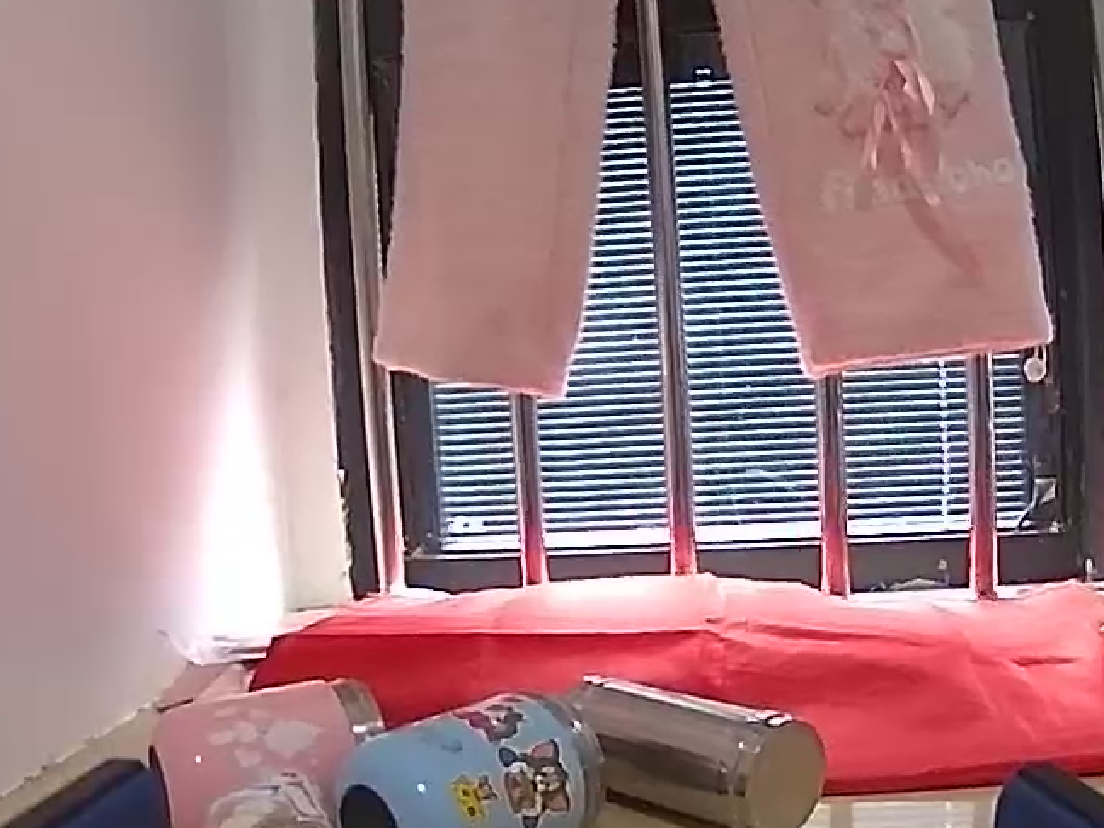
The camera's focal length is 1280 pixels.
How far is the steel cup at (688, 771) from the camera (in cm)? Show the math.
Real size ≈ 6.4 cm
Endpoints: (678, 820), (704, 699)
Apparent size = √((704 - 678)² + (820 - 699)²) = 124 px
Distance from the camera = focal length · real size / apparent size = 1280 · 6.4 / 124 = 66.1 cm
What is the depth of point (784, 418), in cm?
110.2
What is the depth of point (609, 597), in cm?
100.6
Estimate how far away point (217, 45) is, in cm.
108.6
